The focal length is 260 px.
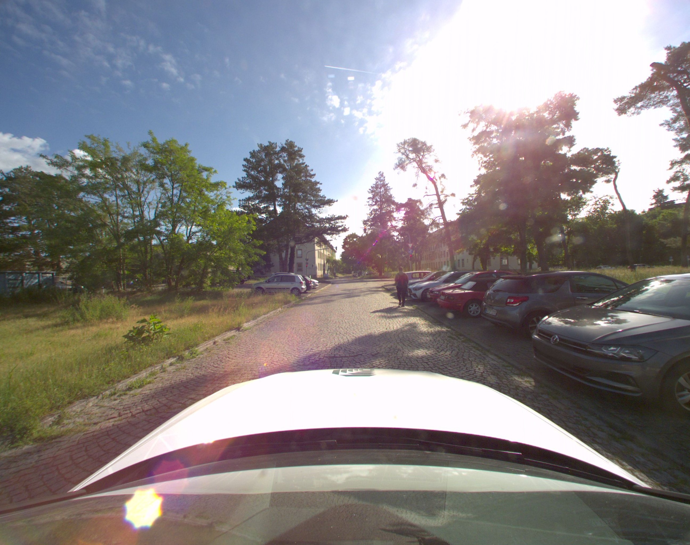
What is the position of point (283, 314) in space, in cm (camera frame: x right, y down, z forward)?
(-257, 167, 994)

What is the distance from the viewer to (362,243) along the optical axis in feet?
210

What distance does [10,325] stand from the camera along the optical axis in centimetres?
818

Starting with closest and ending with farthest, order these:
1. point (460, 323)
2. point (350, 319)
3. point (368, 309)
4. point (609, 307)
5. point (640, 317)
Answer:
point (640, 317)
point (609, 307)
point (460, 323)
point (350, 319)
point (368, 309)

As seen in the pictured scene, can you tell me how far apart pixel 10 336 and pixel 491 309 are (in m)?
12.7

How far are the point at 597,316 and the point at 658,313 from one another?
567 mm

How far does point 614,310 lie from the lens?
138 inches

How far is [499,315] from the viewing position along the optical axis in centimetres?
602

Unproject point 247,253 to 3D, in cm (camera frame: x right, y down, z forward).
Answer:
(-671, -111, 1695)

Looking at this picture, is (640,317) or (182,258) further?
(182,258)

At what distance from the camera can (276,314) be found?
33.6 ft

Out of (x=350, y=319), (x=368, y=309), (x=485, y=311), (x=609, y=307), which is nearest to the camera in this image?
(x=609, y=307)

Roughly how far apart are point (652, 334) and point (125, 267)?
2373 centimetres

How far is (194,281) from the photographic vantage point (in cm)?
1626

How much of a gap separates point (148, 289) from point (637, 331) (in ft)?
72.1

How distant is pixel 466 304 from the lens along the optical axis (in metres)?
8.26

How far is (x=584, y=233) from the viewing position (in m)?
76.7

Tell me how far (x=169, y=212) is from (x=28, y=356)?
11.6 meters

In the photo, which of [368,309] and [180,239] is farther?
[180,239]

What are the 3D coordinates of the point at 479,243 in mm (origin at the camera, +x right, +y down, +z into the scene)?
(19475, -4046, 38927)

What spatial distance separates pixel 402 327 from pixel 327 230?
31.5 meters

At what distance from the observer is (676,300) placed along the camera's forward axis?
404 cm

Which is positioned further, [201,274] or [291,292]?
[201,274]
